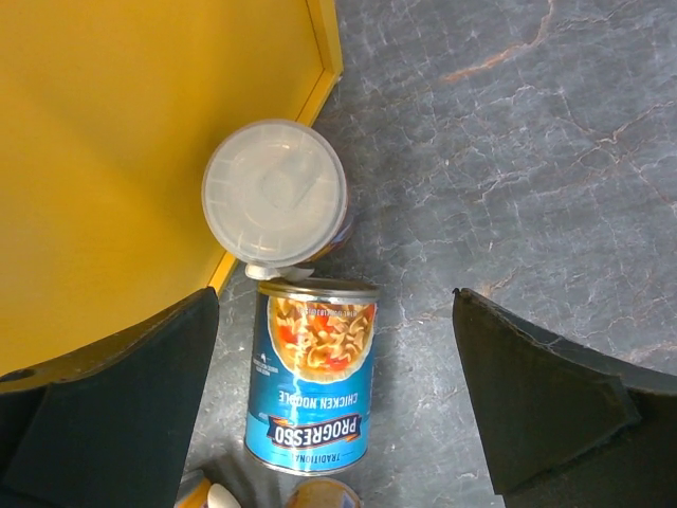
If the gripper visits the orange can at (194, 489) and then comes home, is the outward part of the trip rightward as seen from the wrist camera?
no
After rotating the image 180 degrees, would the orange can at (194, 489) be shown lower than the white-lidded can at (273, 185)?
no
